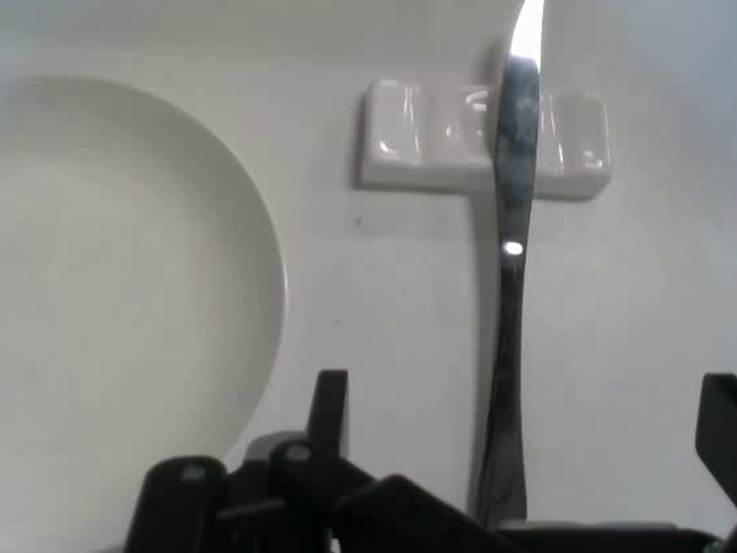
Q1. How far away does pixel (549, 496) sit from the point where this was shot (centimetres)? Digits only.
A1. 32.1

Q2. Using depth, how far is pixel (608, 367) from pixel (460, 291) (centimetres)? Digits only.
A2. 6.9

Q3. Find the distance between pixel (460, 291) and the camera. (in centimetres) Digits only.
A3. 33.8

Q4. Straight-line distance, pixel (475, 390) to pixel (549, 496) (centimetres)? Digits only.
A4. 5.1

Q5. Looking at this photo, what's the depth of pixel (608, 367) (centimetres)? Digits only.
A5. 33.4

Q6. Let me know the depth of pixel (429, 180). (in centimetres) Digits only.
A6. 33.8

